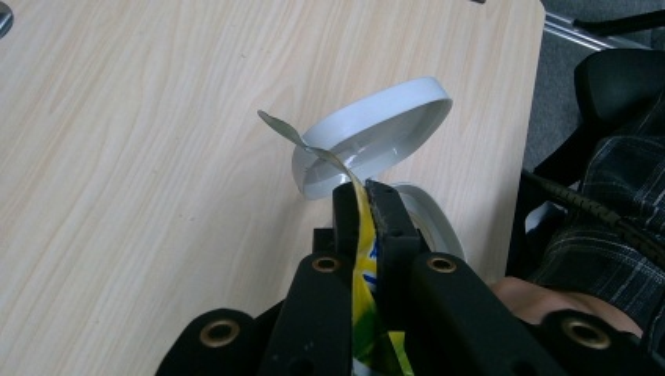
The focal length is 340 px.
| 3D distance between point (94, 63) and point (432, 47) | 32.5 cm |
| 3D distance between point (474, 58) and point (22, 146) | 42.7 cm |
| 3D distance between point (29, 204) and point (253, 77) | 21.2 cm |
| depth diff point (432, 47) - point (22, 146) | 7.0 cm |
| point (253, 77) distance from lens | 32.2 cm |
